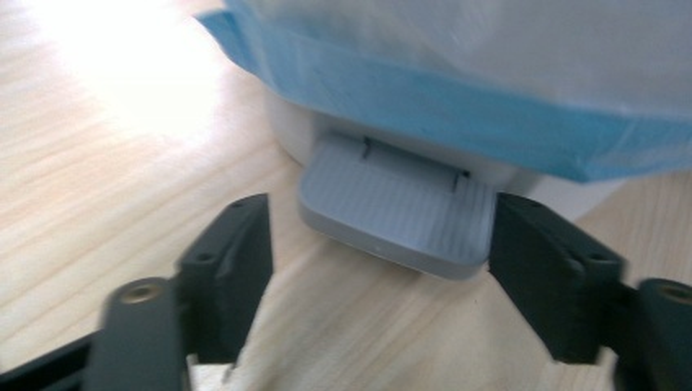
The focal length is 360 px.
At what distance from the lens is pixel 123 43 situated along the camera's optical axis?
0.676ft

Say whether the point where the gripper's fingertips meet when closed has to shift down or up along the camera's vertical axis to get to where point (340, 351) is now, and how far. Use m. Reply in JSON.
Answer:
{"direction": "down", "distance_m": 0.045}

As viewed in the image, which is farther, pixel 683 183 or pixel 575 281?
pixel 683 183

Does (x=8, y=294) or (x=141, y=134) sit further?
(x=141, y=134)

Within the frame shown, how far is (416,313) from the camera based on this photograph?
13.0cm

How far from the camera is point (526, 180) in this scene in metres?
0.109

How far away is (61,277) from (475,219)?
0.143 metres

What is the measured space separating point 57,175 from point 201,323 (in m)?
0.130

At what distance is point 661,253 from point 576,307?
0.132 m

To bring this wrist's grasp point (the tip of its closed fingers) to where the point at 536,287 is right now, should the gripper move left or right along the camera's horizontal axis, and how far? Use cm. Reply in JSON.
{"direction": "right", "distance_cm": 3.3}

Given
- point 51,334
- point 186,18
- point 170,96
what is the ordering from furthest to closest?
point 186,18, point 170,96, point 51,334

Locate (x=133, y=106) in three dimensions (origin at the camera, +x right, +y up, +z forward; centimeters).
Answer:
(-10.7, 4.5, 17.7)

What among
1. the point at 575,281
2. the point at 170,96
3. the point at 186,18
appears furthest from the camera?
the point at 186,18

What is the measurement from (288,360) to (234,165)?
88 millimetres

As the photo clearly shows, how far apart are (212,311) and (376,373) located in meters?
0.071

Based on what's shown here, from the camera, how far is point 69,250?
0.430 feet

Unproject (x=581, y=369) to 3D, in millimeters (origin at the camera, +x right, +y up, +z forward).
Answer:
(76, -56, 113)

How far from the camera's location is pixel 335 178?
0.107m

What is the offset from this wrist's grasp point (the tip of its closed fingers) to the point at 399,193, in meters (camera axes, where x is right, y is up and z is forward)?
(0.009, 0.008, 0.011)

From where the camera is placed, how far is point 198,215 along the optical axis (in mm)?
145

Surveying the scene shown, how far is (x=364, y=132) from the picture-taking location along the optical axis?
0.120m

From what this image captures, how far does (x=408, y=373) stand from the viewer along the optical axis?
0.385ft

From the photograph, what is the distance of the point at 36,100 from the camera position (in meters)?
0.173

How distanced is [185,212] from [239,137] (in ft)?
0.152

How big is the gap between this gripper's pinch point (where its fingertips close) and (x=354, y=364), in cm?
4.9

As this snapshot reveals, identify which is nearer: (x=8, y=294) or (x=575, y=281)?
(x=575, y=281)

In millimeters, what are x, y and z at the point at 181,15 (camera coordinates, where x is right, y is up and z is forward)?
(-106, 117, 228)
